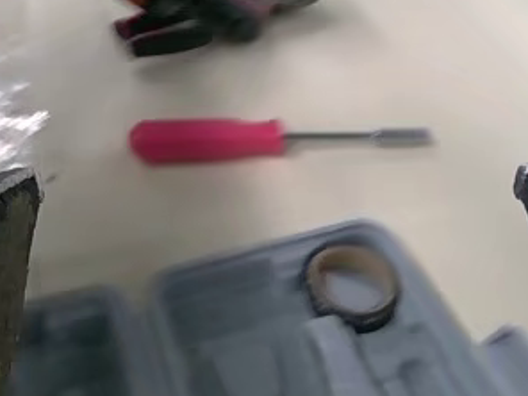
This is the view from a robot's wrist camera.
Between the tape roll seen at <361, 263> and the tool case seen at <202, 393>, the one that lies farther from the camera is the tape roll.
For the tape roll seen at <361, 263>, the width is 0.042 metres.
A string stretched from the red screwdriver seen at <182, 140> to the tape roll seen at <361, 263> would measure 0.122 metres.
